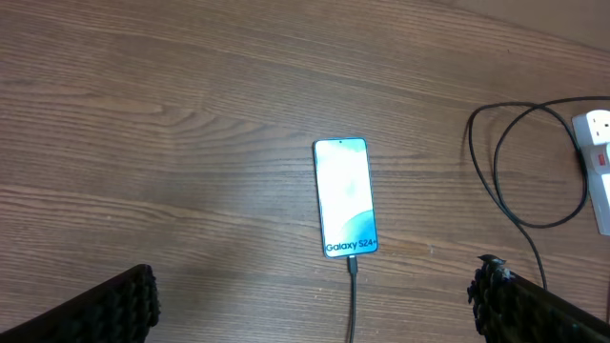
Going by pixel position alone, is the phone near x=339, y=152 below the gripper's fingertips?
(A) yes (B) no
B
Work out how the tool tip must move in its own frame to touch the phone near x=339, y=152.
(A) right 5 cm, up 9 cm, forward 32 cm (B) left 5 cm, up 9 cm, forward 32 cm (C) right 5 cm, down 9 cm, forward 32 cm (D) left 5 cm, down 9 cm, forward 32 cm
C
